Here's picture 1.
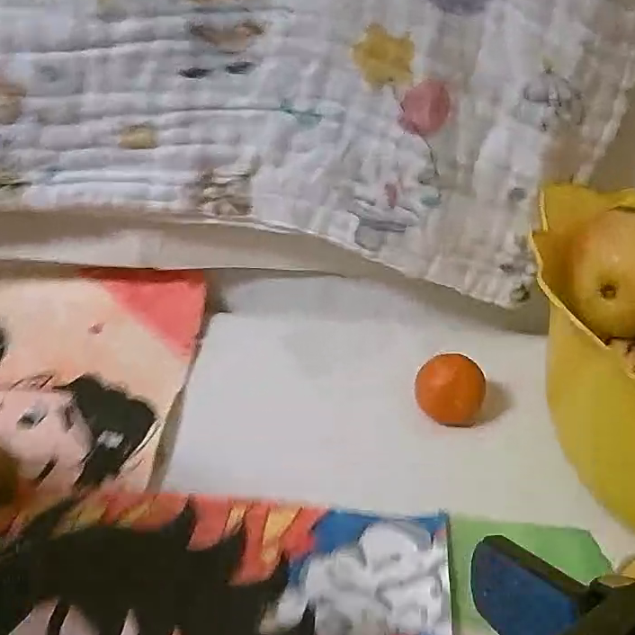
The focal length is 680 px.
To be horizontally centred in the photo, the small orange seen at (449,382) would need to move left.
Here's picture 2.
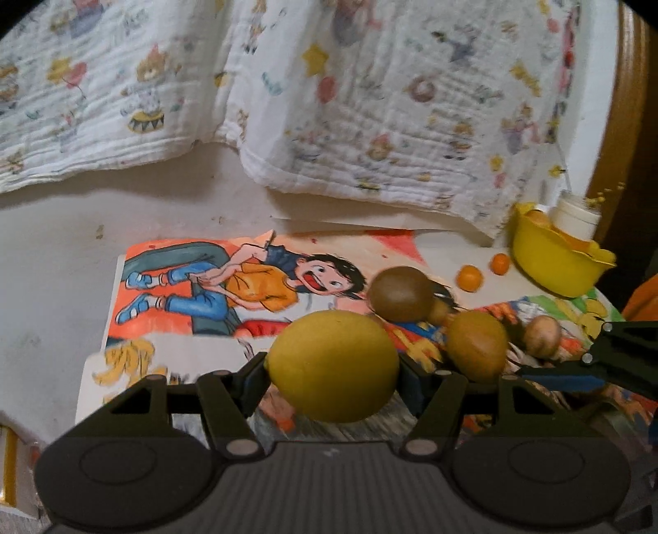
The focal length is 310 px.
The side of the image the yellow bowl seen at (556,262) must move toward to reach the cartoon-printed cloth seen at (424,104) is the left.
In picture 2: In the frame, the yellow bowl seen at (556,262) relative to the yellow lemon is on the right.
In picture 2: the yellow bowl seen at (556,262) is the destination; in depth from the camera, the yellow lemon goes farther
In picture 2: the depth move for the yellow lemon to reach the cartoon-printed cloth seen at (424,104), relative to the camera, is farther
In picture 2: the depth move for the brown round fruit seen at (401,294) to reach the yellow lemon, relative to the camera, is closer
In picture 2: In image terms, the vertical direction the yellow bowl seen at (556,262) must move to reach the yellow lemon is down.
